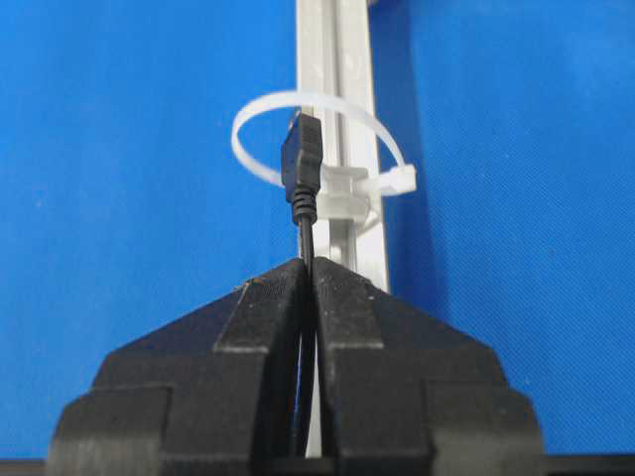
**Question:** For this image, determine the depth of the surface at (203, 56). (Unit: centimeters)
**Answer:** I'd say 29.5 centimeters.

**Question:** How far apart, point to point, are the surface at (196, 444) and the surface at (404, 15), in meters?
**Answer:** About 0.280 meters, straight-line.

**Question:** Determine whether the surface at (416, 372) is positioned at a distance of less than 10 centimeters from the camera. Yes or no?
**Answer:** Yes.

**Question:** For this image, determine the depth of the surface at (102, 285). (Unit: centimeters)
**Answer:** Estimated at 24.0 centimeters.

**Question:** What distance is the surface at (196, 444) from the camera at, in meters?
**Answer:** Depth: 0.066 meters.

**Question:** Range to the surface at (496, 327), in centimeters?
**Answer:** About 23.1 centimeters.

